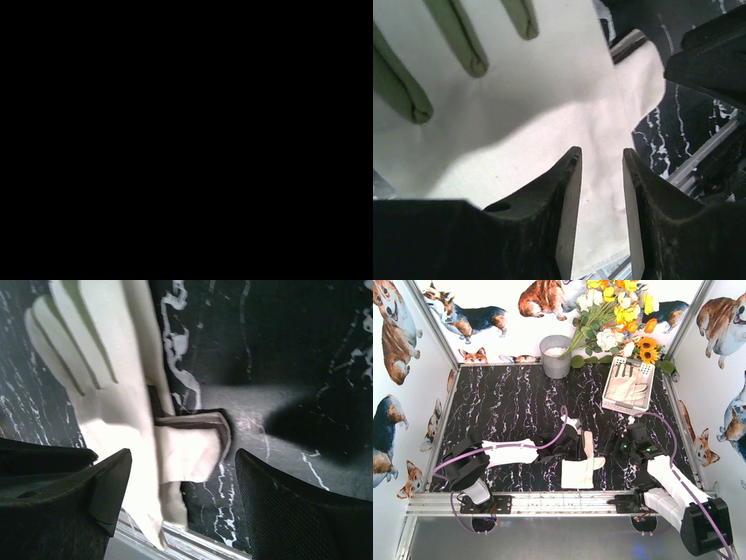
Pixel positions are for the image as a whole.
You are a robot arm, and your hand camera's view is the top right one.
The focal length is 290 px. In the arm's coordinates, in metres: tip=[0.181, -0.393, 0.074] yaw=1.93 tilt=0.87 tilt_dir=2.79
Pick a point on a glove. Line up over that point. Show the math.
Glove: at (519, 107)
Where the gripper would land: (561, 133)
Offset right in the image: about -0.025 m
Offset up in the image: about 0.019 m
Image right, in the arm's axes = (cos(yaw), sin(yaw)) = (cos(1.93), sin(1.93)) = (-0.352, 0.936)
Image up, in the arm's axes = (-sin(yaw), cos(yaw)) = (-0.936, -0.352)
Move = offset right * image right + offset up * image up = -0.025 * (-0.352, 0.936) + 0.019 * (-0.936, -0.352) = (-0.009, -0.030) m
New position = tip + move = (0.181, -0.393) + (-0.009, -0.030) = (0.172, -0.423) m
Length of the move = sqrt((-0.009)^2 + (-0.030)^2) = 0.031 m
Already lined up (within 0.02 m)? 0.031 >= 0.02, so no
